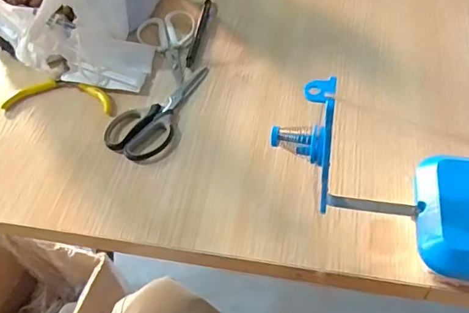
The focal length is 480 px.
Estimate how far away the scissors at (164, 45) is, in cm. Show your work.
Edge pixels: (177, 10), (177, 86)
True size across the line of sight ≈ 9.6 cm
Apparent size = 86 - 10 = 76 px
Distance from the camera = focal length * true size / apparent size = 480 * 9.6 / 76 = 60.6 cm
